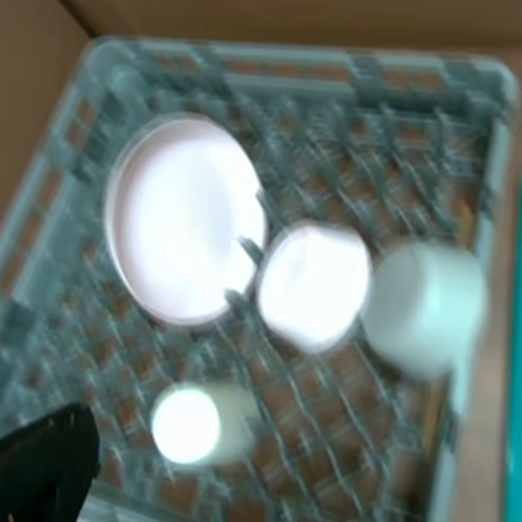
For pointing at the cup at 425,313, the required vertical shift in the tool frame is down.
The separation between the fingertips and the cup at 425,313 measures 11 inches.
